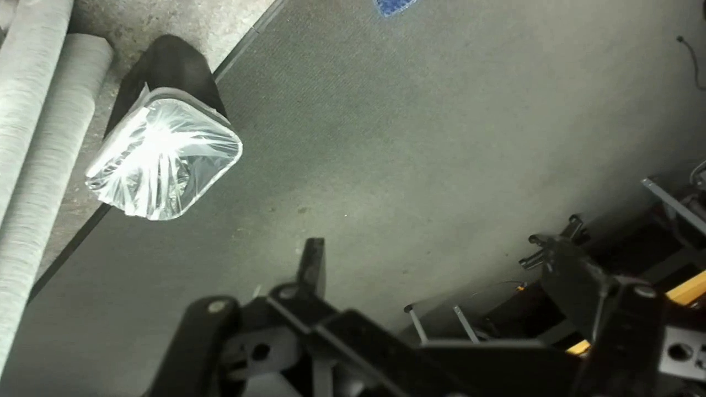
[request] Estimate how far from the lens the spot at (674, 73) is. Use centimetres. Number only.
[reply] 231.7
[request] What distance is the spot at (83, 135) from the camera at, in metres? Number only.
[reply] 0.932
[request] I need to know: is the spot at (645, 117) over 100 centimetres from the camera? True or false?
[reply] True.
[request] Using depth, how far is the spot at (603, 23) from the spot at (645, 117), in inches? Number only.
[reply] 37.2
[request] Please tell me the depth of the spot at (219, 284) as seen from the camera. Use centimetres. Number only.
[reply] 237.8
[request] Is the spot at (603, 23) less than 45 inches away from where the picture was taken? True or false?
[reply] False.
